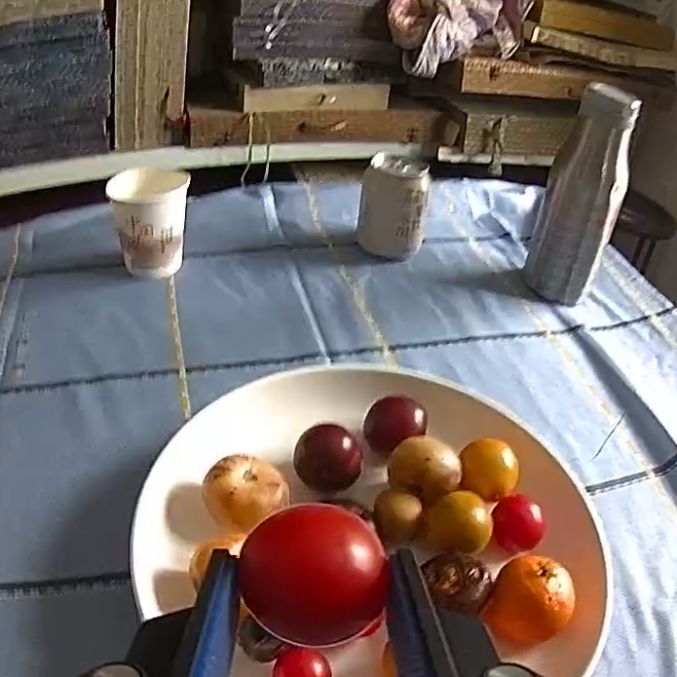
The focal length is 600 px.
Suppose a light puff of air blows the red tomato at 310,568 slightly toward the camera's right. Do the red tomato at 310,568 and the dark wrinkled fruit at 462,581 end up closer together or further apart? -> closer together
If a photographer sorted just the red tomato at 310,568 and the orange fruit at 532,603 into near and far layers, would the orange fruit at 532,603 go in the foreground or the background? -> the background
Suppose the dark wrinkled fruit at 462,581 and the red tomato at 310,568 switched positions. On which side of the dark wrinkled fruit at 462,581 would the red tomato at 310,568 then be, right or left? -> right
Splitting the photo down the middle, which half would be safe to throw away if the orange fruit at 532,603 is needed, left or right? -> left
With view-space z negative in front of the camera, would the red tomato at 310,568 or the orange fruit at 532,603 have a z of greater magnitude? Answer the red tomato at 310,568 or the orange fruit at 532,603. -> the orange fruit
